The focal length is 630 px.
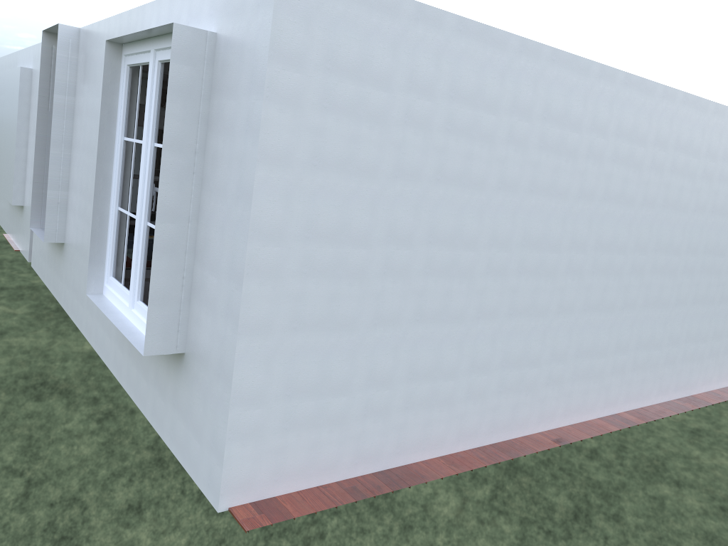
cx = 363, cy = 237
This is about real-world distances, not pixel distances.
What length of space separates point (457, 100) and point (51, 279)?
568 centimetres

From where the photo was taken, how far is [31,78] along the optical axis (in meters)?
9.02

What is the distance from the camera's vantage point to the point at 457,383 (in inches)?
178

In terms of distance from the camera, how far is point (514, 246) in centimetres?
461

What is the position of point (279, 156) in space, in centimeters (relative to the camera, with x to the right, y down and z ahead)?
(-45, -44, 336)

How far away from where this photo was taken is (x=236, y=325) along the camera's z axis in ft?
11.2

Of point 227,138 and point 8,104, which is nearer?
point 227,138

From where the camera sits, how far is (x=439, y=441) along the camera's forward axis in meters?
4.52

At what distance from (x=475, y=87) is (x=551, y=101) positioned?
0.78 meters

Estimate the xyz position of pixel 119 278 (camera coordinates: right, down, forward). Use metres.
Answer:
(-2.01, 0.33, 5.16)

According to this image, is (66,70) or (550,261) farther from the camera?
(66,70)

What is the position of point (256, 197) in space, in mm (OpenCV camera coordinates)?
(-568, -214, 3318)

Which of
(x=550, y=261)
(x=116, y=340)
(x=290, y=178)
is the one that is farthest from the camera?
(x=116, y=340)

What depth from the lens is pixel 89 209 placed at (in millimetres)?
6084

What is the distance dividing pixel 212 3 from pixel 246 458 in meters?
2.69

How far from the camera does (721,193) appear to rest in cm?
632

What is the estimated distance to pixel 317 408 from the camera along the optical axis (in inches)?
150

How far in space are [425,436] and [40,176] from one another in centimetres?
573

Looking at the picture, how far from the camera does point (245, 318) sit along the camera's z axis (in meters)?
3.41

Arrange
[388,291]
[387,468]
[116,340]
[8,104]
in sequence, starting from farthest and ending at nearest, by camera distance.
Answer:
[8,104]
[116,340]
[387,468]
[388,291]

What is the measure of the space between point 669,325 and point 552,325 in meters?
1.87

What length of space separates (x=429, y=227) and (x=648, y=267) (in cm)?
278
